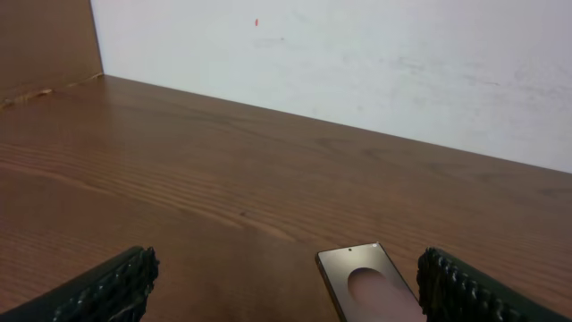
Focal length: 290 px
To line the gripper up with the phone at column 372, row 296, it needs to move 8 centimetres right.
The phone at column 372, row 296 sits 27 centimetres from the camera.
